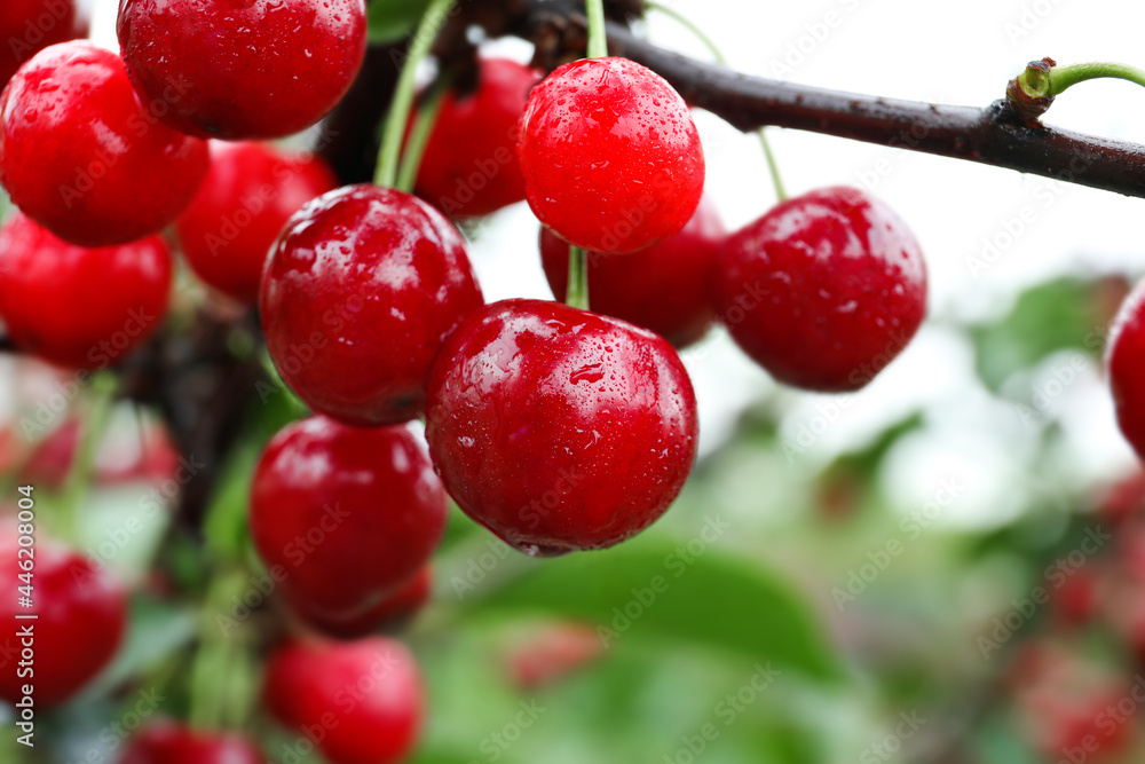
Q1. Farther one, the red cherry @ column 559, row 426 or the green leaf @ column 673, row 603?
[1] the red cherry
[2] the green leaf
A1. [2]

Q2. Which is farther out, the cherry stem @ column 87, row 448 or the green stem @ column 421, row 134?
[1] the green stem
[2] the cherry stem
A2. [2]

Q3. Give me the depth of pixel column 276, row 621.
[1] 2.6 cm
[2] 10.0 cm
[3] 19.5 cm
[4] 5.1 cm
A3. [3]

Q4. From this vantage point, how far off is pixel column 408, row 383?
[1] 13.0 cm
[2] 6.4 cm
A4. [1]

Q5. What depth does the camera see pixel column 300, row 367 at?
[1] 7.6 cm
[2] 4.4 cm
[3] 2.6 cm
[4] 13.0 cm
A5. [4]

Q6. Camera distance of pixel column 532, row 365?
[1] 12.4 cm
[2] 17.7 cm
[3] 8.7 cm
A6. [1]

